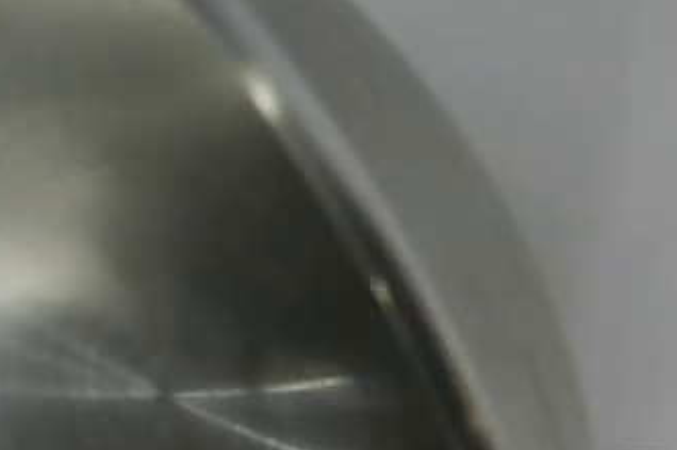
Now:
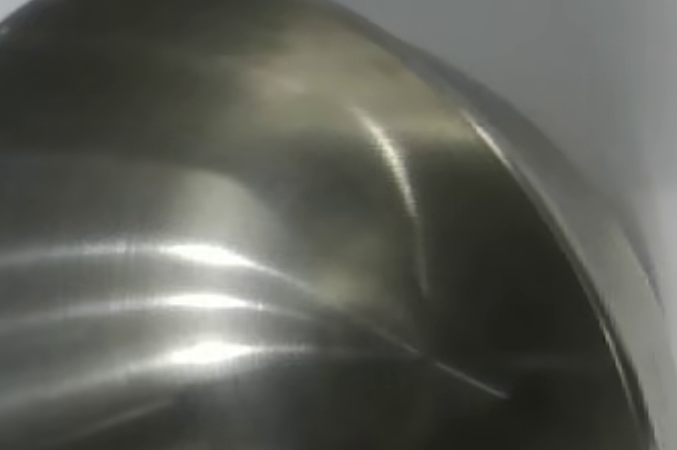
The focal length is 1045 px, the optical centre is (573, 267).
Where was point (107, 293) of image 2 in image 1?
out of view
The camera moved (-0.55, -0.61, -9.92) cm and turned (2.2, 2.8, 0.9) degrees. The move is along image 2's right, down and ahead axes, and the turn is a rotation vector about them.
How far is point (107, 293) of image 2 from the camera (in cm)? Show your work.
Same point in image 1: out of view, so can't triangulate
Depth ≈ 27.8 cm
